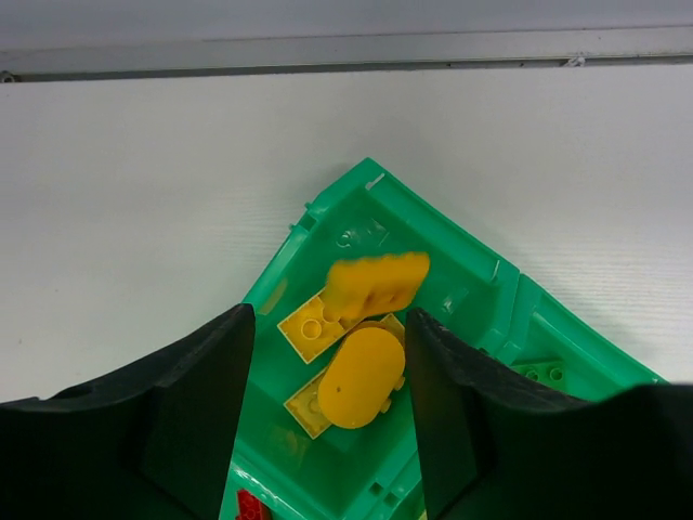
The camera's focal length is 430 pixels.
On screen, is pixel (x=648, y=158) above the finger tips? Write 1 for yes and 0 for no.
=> 1
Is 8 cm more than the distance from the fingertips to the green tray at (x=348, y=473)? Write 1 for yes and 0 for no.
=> 0
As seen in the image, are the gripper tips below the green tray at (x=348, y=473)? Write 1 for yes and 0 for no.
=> 0
